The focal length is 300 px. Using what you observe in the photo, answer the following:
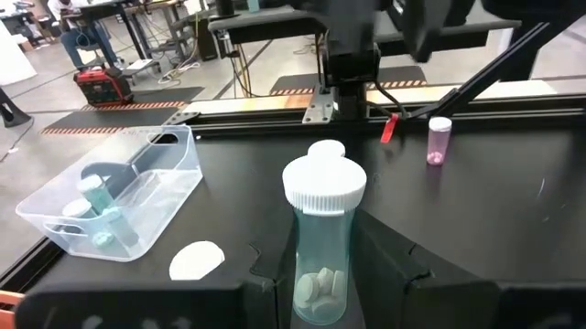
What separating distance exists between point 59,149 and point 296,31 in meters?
2.747

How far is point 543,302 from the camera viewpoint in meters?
0.035

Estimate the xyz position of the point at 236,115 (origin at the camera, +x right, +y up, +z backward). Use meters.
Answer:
(-0.120, 0.105, -0.606)

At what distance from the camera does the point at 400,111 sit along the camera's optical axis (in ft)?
1.686

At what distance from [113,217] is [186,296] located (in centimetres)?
35.0

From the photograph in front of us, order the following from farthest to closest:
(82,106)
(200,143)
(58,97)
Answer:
(58,97)
(82,106)
(200,143)

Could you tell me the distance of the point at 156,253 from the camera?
1.167 feet

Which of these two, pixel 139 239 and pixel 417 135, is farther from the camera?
pixel 417 135

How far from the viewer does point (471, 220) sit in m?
0.324

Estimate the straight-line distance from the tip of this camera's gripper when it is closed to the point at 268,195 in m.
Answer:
0.306

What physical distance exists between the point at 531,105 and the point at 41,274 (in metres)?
0.730

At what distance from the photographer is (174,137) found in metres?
0.482

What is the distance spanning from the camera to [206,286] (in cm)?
3.5

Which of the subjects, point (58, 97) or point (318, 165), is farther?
point (58, 97)

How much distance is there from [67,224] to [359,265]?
351mm

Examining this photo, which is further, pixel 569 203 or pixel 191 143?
pixel 191 143

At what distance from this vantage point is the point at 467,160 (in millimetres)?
407

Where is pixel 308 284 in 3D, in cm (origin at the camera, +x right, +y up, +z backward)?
(0.4, -4.1, -10.3)

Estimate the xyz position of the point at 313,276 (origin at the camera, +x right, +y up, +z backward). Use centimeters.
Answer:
(0.6, -3.8, -10.3)

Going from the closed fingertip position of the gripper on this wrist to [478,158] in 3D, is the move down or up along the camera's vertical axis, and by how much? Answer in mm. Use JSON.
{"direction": "up", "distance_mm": 31}

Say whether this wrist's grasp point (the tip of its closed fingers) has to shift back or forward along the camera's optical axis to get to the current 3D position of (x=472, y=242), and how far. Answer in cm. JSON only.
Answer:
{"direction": "forward", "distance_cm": 19.2}

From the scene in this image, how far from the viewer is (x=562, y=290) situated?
0.035 metres

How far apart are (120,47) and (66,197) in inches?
185.78

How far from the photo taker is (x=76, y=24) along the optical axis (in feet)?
11.133

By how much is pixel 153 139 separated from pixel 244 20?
47.4cm

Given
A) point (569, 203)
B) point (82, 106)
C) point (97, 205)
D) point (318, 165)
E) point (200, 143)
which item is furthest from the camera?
point (82, 106)

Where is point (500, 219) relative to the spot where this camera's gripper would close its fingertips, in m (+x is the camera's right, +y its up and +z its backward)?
(0.212, -0.038, -0.209)
